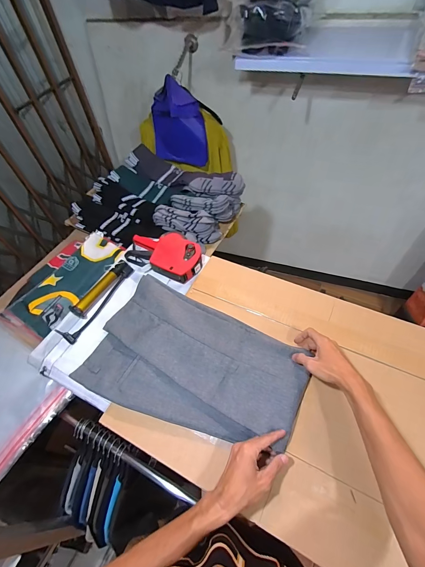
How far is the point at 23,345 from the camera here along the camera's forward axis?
0.802m

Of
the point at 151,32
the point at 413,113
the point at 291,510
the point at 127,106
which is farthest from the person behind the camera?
the point at 127,106

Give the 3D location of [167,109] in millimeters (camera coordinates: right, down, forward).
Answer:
(-189, -717, 1230)

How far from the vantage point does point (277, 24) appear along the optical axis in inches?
38.64

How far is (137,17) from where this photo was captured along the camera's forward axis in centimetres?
138.3

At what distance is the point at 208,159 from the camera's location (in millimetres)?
1418

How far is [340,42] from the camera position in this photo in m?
1.115

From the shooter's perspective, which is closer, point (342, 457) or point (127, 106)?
point (342, 457)

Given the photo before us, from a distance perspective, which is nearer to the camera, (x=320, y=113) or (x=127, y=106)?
(x=320, y=113)

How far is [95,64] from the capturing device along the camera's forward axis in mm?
1577

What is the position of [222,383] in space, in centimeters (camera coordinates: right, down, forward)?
(2.1, 21.3, 58.4)

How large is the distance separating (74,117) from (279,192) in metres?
1.337

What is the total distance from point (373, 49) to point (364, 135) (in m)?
0.358

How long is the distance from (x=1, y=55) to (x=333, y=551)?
214.1 cm

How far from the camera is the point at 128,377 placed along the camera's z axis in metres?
0.614

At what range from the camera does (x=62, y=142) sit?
1805 mm

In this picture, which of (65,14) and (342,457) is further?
(65,14)

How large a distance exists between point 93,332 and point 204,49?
137.7 centimetres

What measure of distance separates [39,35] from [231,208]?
55.26 inches

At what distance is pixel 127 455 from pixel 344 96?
5.304 feet

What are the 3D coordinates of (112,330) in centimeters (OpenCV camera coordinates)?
(-25.0, 11.8, 70.0)

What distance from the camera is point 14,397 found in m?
0.710

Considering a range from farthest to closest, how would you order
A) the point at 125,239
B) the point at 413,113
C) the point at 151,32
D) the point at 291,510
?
the point at 151,32 > the point at 413,113 > the point at 125,239 > the point at 291,510
